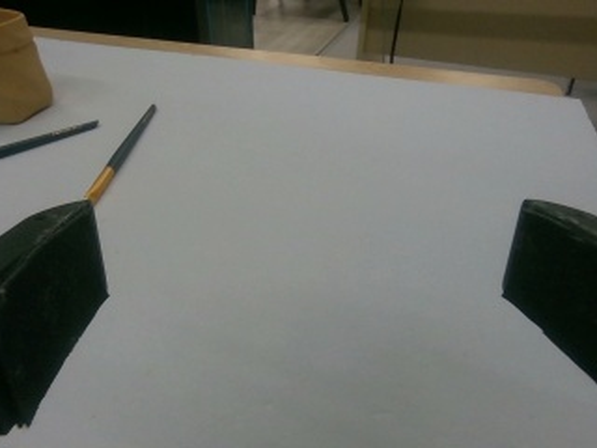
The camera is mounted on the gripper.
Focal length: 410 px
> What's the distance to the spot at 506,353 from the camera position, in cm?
Roughly 17.7 cm from the viewpoint.
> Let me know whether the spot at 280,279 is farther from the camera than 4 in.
Yep
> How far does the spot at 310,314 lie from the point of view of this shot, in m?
The spot at 310,314 sits about 0.192 m away.
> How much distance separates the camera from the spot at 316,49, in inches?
The spot at 316,49 sits about 104.4 in away.
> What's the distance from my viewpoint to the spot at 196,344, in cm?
Depth: 17.8 cm.
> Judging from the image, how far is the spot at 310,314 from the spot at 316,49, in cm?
Close to 273.2 cm.
